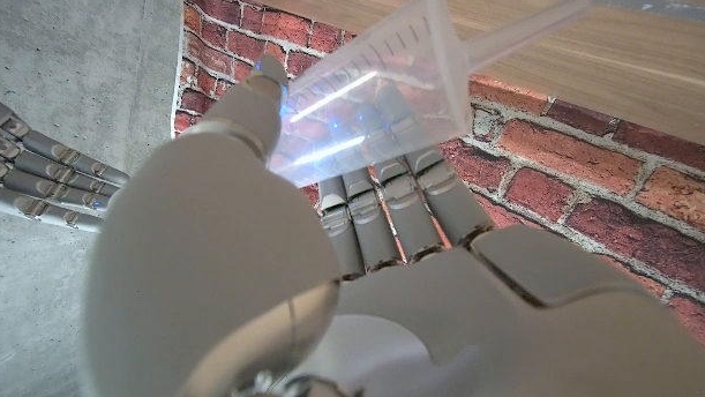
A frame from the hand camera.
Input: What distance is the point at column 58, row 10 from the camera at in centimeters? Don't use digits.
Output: fifty-nine centimetres
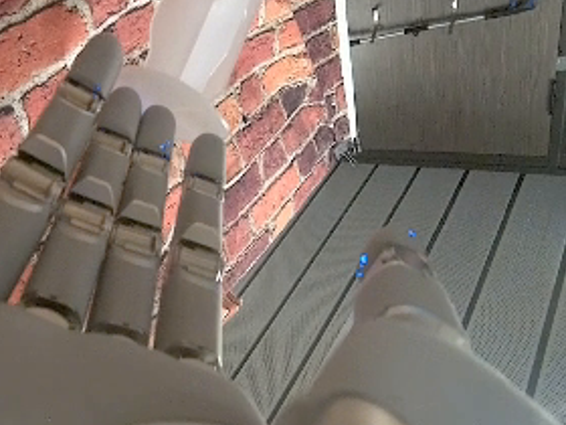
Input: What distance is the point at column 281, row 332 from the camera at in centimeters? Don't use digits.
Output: one hundred seventy-eight centimetres
